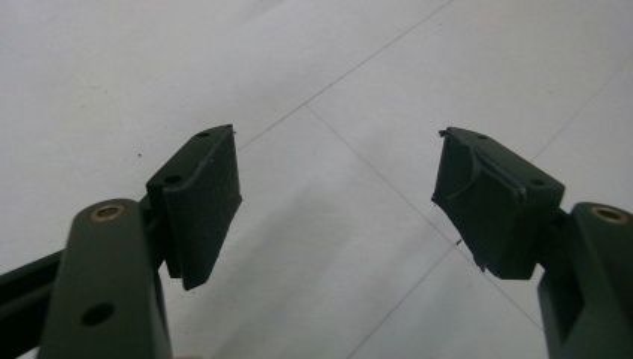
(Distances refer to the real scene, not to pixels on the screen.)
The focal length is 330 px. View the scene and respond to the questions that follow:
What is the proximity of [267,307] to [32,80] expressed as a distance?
6.45 inches

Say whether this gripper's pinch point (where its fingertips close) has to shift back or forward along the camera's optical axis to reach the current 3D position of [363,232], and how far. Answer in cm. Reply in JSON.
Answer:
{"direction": "forward", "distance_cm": 2.5}

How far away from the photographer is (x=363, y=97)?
0.16 meters

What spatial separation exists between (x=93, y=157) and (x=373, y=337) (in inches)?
5.55

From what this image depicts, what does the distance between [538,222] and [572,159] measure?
0.332 ft

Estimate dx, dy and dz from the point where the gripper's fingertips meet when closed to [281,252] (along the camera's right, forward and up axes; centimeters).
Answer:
(-1.9, 2.2, -3.3)

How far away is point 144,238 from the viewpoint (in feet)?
0.22

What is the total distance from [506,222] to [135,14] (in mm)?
209

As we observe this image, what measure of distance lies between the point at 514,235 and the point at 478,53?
13.4 cm

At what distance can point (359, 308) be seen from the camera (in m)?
0.12

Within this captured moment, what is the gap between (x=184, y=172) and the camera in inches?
3.20

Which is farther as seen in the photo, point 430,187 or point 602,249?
point 430,187

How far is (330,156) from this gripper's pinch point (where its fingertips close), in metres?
0.04

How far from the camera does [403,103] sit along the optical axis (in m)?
0.16

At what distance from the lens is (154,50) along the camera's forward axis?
0.17 m

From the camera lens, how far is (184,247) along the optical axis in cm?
8.1

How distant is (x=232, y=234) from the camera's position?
13.2 cm

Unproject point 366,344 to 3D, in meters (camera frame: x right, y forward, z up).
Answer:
(0.018, 0.116, -0.059)

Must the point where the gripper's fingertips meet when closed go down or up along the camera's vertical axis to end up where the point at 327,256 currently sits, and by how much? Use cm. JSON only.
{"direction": "down", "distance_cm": 3.5}

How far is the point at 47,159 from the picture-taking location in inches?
5.66

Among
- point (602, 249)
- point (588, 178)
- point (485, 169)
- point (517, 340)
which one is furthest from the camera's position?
point (588, 178)

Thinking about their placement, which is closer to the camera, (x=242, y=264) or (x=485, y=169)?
(x=485, y=169)

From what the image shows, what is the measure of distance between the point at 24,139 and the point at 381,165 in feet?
0.54

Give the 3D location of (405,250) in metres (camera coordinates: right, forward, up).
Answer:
(0.036, 0.130, -0.028)

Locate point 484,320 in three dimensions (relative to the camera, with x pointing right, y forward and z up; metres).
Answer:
(0.063, 0.120, -0.053)

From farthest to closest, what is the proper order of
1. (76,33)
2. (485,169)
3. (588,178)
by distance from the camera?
1. (76,33)
2. (588,178)
3. (485,169)

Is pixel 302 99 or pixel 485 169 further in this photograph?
pixel 302 99
